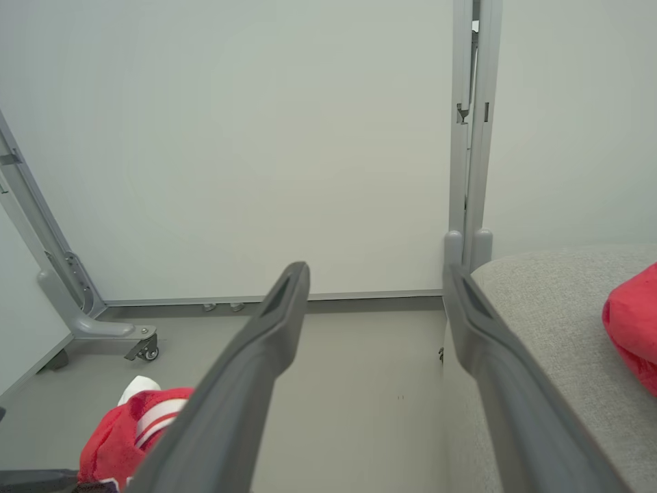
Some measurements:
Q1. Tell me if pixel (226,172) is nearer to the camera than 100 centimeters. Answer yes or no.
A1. Yes

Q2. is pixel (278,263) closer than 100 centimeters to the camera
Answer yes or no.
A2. Yes

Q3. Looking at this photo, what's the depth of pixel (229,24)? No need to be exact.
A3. About 60 centimeters

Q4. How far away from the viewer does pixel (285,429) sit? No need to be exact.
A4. About 62 centimeters

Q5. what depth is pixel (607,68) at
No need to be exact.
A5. About 52 centimeters

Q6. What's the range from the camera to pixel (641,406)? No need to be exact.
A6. About 20 centimeters

